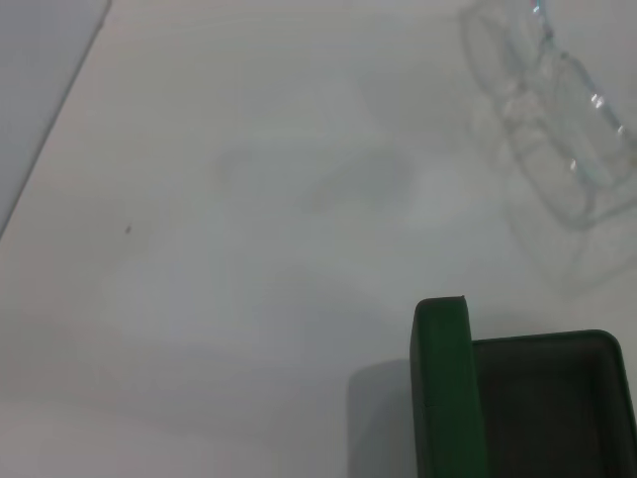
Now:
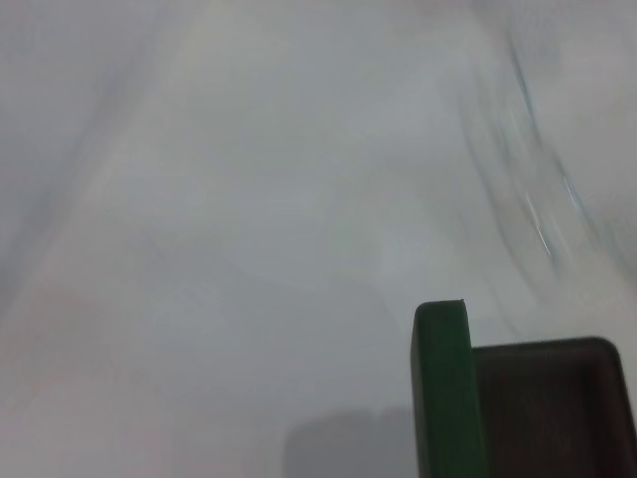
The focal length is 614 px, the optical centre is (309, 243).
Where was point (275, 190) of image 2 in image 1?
[274, 164]
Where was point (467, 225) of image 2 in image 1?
[500, 163]
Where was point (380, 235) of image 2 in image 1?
[401, 194]
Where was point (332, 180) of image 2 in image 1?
[336, 140]
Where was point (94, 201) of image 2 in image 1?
[80, 213]
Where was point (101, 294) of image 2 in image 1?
[106, 316]
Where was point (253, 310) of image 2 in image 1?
[273, 305]
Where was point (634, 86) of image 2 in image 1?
out of view
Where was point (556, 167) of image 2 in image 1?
[593, 74]
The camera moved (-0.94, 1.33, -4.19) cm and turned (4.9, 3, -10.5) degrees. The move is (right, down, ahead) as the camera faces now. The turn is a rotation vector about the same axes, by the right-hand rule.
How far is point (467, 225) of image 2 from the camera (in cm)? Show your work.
Same point in image 1: (500, 163)
Lens distortion: small
Without the rotation = (500, 163) rotated by (-4.9, -3, 10.5) degrees = (471, 249)
Parallax in y = 249 − 225 = 24 px
Pixels from centre = 249 − 243 = 6 px
Depth = (focal length × move down − pixels from centre × move ahead) / parallax = (614 × 1.33 − 6 × (-4.19)) / 24 = (816.62 − (-25.14)) / 24 = 841.76 / 24 = 35.1 cm
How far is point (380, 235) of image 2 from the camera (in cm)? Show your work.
Same point in image 1: (401, 194)
Lens distortion: small
Without the rotation = (401, 194) rotated by (-4.9, -3, 10.5) degrees = (371, 261)
Parallax in y = 261 − 235 = 26 px
Pixels from centre = 261 − 243 = 18 px
Depth = (focal length × move down − pixels from centre × move ahead) / parallax = (614 × 1.33 − 18 × (-4.19)) / 26 = (816.62 − (-75.42)) / 26 = 892.04 / 26 = 34.3 cm
